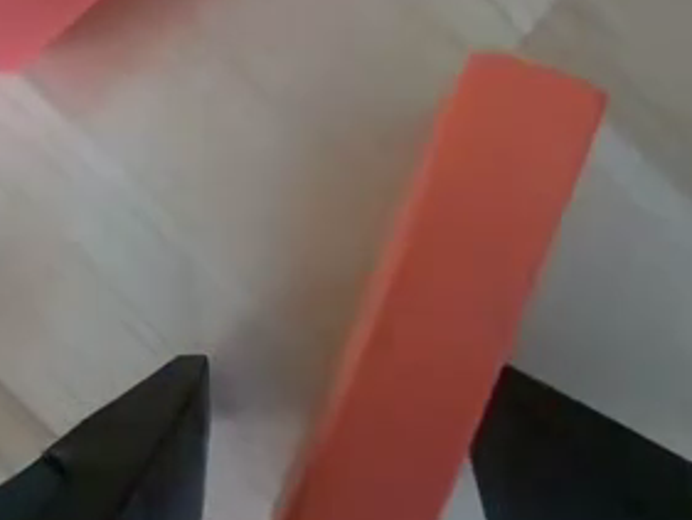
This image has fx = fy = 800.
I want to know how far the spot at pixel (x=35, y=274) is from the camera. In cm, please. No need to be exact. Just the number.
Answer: 11
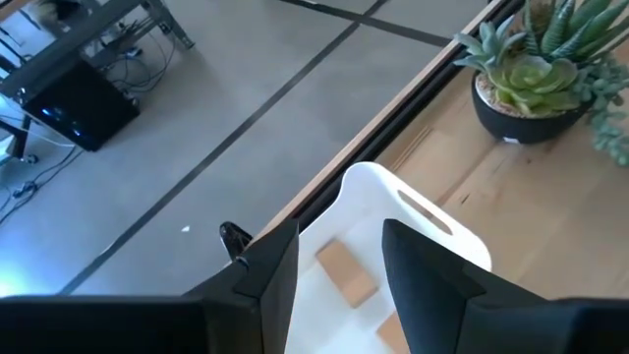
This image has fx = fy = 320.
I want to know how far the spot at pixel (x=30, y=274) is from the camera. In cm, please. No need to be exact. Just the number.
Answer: 194
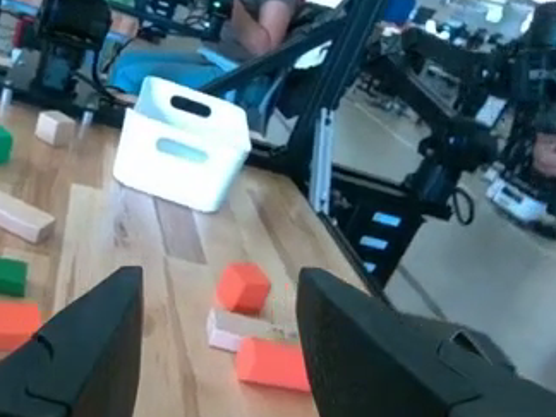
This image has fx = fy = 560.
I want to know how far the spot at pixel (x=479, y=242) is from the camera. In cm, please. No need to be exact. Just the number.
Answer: 374
